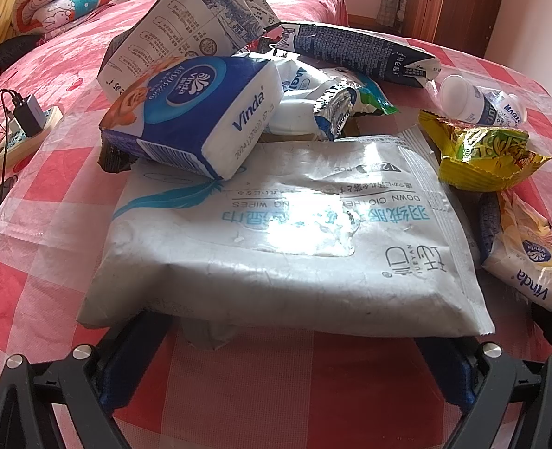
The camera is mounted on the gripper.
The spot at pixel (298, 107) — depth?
It's roughly 11.8 centimeters from the lens.

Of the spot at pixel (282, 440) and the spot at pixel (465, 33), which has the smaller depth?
The spot at pixel (282, 440) is nearer.

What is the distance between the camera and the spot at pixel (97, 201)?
I'd say 15.5 centimeters.

